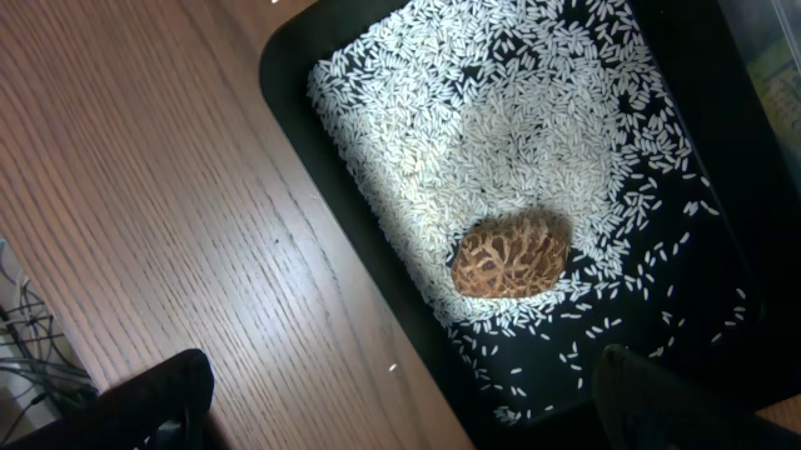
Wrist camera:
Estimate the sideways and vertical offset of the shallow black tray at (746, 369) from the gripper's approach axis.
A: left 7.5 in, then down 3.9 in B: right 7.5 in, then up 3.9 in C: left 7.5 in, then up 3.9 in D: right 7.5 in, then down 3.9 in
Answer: D
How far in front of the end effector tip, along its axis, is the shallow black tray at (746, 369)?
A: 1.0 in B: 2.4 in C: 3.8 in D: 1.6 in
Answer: C
